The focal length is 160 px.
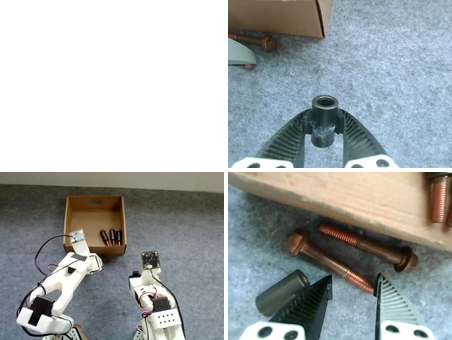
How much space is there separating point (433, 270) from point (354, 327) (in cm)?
8.1

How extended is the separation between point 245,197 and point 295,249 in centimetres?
4.7

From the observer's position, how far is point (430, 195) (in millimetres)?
114

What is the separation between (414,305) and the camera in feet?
0.44

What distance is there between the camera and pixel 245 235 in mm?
107

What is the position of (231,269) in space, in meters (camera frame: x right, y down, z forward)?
(-0.075, 0.009, 0.109)

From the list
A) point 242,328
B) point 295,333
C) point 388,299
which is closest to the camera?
point 295,333

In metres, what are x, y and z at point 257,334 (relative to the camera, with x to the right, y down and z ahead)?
(-0.036, 0.034, 0.069)

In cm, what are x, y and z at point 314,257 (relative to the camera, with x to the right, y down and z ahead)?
(-1.7, 0.1, 10.8)

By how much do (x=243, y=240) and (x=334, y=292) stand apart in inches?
2.93

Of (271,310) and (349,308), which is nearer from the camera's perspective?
(271,310)

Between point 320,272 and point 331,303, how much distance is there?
0.03 m

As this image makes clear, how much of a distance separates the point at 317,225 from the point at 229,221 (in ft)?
0.19

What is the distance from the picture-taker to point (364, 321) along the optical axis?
0.13 m

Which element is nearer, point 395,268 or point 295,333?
point 295,333

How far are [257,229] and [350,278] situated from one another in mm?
73

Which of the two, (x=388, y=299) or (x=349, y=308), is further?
(x=349, y=308)

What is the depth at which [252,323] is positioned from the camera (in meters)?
0.12

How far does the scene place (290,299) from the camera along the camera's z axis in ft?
0.34

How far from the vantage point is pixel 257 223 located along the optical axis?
0.11 m

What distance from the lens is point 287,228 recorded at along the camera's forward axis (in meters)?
0.11

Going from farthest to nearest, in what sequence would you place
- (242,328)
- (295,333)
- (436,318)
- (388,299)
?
(436,318)
(242,328)
(388,299)
(295,333)

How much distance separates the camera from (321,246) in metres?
0.12
